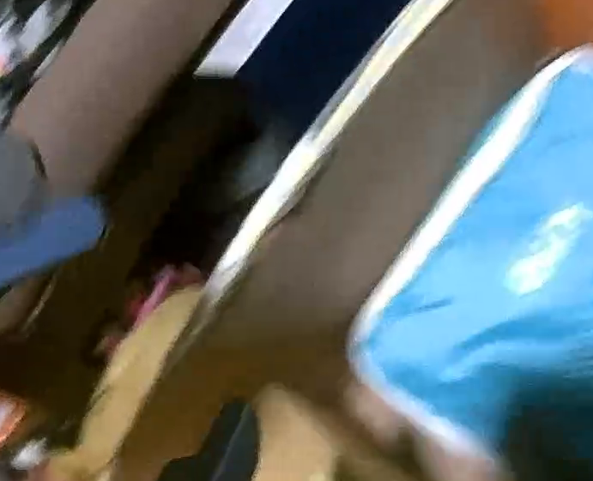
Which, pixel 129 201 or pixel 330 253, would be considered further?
pixel 129 201

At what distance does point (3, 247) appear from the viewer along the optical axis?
149 millimetres

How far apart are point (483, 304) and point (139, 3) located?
658mm

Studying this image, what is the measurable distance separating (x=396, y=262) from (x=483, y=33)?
0.320 ft

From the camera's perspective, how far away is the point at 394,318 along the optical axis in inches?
7.51

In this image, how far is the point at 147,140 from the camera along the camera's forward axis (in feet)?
2.37

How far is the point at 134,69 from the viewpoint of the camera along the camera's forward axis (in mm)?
662

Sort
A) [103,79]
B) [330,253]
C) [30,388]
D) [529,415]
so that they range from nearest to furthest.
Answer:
1. [529,415]
2. [330,253]
3. [103,79]
4. [30,388]

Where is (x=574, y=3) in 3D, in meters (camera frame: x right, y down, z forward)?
(0.110, -0.101, 0.179)

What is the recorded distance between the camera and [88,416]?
0.77 metres

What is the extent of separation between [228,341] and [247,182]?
2.467ft

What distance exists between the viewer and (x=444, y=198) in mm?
200

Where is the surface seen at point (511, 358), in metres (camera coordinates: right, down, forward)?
(0.071, 0.040, 0.163)

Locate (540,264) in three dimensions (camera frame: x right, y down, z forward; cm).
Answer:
(8.7, 0.8, 17.5)

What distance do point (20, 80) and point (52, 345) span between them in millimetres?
388

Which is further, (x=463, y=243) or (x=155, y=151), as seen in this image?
(x=155, y=151)

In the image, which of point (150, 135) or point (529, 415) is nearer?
point (529, 415)

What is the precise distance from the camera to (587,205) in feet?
0.57

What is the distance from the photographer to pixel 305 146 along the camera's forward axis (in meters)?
0.32

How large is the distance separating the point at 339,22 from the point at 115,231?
44.1cm

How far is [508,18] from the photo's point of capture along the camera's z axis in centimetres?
18.9

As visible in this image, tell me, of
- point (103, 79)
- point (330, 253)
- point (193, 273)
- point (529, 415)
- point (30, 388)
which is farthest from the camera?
point (193, 273)
